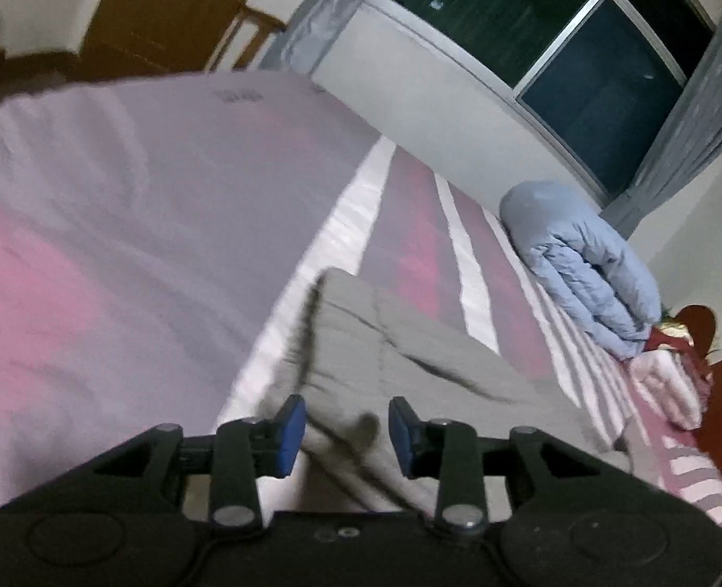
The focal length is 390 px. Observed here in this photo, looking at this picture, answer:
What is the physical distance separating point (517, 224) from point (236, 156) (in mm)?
870

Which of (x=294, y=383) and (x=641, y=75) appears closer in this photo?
(x=294, y=383)

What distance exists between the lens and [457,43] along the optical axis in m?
1.38

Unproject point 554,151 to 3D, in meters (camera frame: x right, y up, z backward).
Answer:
(0.893, 0.667, -1.557)

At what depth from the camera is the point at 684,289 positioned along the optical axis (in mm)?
1406

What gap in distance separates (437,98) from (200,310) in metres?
1.57

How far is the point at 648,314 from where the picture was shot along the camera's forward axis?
34.38 inches

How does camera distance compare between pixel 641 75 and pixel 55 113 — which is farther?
pixel 641 75

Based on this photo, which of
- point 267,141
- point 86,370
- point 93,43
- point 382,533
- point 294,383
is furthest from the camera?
point 93,43

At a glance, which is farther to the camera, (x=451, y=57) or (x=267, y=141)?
(x=451, y=57)

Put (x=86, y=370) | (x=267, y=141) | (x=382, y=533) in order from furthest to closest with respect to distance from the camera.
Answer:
(x=267, y=141), (x=86, y=370), (x=382, y=533)

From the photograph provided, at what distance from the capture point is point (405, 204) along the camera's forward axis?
2.083ft

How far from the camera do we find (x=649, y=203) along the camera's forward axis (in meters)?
1.49

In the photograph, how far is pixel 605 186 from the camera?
1.63m

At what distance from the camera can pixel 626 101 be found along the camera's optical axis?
1397 mm

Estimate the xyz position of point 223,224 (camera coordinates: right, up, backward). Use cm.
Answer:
(-10.6, 5.5, -28.5)

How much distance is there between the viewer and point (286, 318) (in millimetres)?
251

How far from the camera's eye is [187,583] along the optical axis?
0.04 metres

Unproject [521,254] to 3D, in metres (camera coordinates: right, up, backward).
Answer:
(0.410, 0.104, -0.933)

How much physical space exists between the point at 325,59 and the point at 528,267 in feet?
3.86

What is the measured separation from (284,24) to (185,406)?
159.7cm

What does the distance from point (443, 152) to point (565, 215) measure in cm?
83.8

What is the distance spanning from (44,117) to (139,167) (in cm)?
10.7
